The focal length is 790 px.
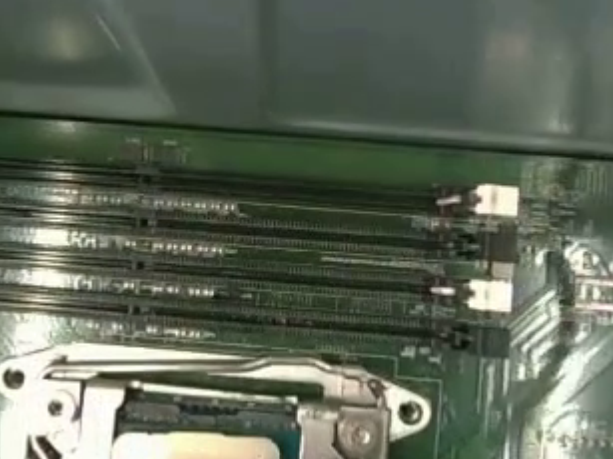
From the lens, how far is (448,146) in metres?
0.19

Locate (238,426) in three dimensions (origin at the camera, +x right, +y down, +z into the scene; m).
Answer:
(-0.016, 0.046, 0.184)

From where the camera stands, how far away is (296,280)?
0.19 m

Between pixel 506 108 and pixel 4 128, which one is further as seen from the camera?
pixel 4 128

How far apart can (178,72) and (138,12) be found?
0.110 ft

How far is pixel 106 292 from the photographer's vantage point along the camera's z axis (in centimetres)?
18.8

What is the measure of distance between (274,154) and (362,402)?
0.205 feet

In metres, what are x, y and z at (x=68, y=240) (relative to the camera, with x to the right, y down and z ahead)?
(-0.058, 0.003, 0.188)

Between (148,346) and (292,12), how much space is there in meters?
0.10

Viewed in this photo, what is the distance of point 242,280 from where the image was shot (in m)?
0.19

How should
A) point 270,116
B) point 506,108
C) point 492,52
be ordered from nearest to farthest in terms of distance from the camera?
point 492,52 → point 506,108 → point 270,116

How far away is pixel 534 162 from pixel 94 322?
4.46 inches

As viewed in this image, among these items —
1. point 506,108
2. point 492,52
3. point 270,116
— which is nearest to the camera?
point 492,52

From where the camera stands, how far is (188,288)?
189 mm

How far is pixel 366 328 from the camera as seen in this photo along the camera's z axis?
190mm

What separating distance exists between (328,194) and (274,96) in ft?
0.12

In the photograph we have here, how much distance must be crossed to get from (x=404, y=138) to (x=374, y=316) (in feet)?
0.14

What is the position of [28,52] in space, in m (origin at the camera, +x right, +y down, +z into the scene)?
(-0.054, -0.034, 0.148)

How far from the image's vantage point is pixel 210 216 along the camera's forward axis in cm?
19.0

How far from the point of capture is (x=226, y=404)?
0.19 meters

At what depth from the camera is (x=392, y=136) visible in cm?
19.0

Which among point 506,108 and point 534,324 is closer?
point 506,108

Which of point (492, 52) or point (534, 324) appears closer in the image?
point (492, 52)
